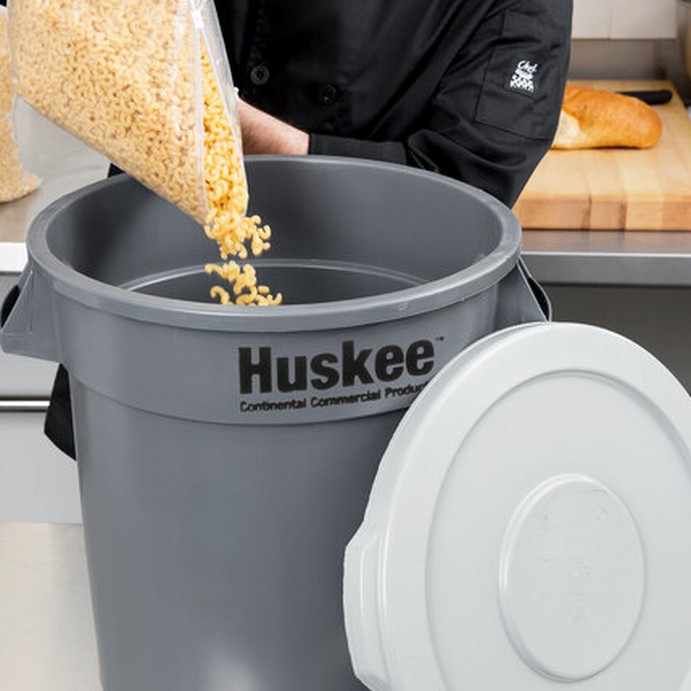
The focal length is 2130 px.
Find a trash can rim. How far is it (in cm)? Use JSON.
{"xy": [282, 314], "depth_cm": 154.3}
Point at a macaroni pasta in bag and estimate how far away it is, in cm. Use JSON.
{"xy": [137, 81], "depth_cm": 175.0}
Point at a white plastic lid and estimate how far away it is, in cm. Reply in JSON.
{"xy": [548, 580], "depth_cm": 161.0}
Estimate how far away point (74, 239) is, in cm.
179.0
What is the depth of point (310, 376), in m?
1.570
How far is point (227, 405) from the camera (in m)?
1.581
